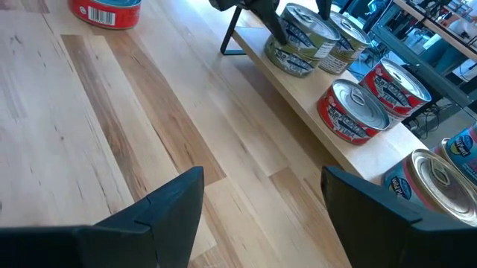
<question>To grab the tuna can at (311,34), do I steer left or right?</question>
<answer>Right.</answer>
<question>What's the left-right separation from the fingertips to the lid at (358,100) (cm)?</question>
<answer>13.5 centimeters right.</answer>
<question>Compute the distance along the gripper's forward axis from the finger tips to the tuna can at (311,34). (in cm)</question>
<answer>Around 22.3 centimeters.</answer>
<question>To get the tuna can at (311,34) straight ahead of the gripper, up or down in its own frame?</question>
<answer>Up.</answer>
